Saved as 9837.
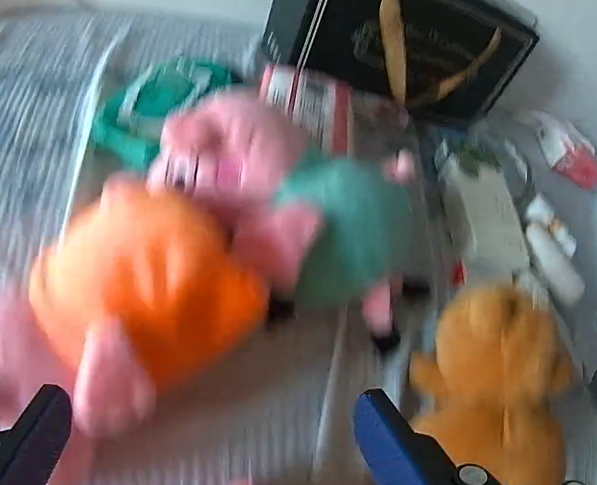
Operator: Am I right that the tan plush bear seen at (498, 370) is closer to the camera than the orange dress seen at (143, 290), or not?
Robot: no
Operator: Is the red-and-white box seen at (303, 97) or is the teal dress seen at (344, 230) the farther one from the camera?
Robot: the red-and-white box
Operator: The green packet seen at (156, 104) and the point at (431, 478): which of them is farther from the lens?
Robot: the green packet seen at (156, 104)
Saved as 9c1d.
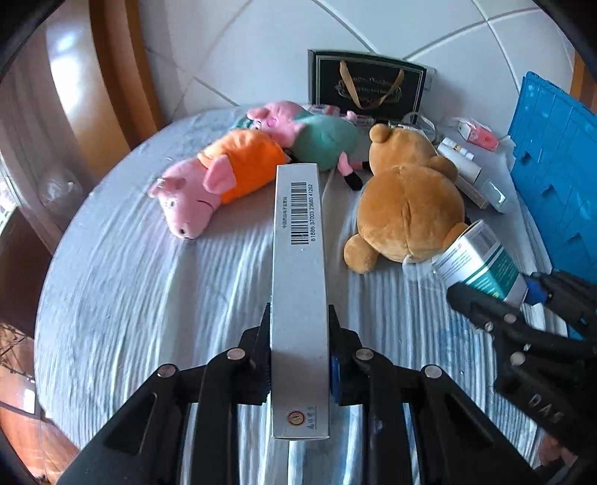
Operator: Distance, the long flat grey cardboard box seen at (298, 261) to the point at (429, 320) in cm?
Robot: 19.4 centimeters
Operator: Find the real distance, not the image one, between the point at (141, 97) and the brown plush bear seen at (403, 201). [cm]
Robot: 76.5 centimeters
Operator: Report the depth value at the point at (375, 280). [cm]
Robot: 24.0 centimeters
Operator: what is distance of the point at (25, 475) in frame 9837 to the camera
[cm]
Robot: 6.6 centimeters
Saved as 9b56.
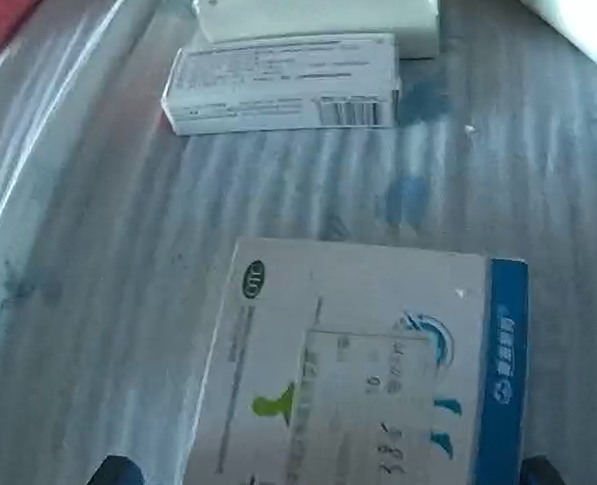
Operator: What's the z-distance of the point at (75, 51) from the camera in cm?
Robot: 22.8 centimeters
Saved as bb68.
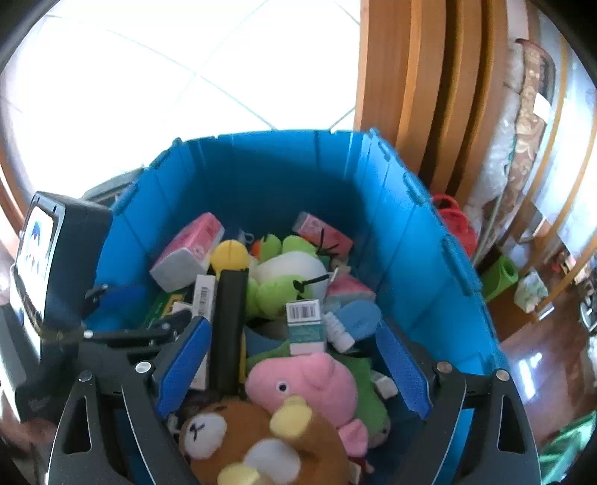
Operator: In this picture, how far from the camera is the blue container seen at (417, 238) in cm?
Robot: 23.1 centimeters
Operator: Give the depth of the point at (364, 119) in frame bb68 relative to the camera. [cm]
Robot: 50.7 centimeters
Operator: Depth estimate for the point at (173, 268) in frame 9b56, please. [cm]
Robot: 16.3 centimeters
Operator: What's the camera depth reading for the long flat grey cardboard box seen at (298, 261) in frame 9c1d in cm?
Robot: 9.6 centimeters
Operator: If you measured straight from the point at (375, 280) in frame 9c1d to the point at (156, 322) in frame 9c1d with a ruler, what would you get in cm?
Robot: 25.2 centimeters
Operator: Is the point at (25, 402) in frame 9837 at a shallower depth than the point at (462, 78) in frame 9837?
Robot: yes
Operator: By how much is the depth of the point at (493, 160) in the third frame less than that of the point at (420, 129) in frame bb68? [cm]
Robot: 33.2 centimeters
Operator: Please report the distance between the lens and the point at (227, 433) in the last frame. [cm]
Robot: 14.4 centimeters
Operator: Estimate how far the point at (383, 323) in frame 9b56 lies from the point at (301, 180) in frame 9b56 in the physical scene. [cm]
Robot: 6.2 centimeters
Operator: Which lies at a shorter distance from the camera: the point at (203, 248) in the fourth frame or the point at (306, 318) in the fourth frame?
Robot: the point at (306, 318) in the fourth frame
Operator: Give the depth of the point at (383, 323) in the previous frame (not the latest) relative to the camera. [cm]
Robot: 12.3 centimeters
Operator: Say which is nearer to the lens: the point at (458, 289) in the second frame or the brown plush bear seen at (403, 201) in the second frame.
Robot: the point at (458, 289) in the second frame
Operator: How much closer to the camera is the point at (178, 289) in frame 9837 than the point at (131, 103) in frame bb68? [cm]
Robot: 25.6 centimeters
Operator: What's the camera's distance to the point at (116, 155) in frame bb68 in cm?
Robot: 55.5 centimeters
